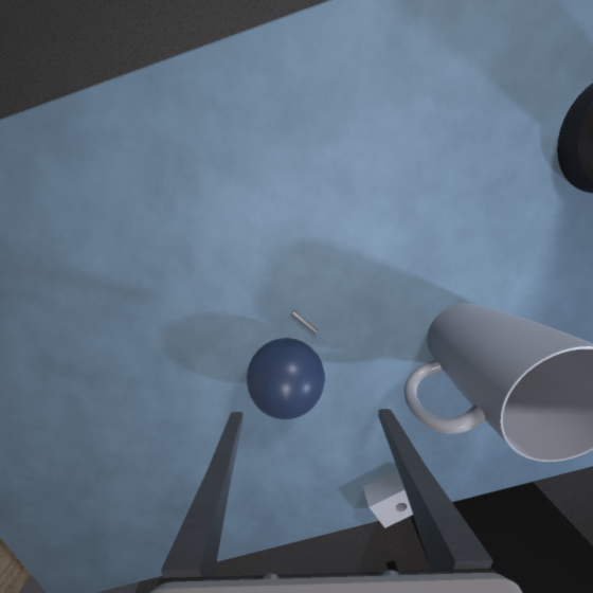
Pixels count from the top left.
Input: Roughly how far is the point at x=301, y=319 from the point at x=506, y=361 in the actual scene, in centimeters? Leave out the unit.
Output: 15
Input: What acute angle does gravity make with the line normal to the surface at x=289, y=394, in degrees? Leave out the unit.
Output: 11
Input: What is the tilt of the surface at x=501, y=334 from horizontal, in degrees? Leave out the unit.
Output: 87
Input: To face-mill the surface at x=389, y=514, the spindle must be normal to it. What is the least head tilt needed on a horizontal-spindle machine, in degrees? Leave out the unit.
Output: 89
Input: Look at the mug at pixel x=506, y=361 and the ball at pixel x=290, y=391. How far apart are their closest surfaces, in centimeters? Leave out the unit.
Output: 7
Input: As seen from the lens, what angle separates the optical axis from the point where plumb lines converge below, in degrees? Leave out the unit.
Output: 16
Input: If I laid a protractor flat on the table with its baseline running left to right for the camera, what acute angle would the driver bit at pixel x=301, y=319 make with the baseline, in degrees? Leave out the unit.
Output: 42
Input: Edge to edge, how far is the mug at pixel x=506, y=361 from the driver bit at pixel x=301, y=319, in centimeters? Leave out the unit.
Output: 9
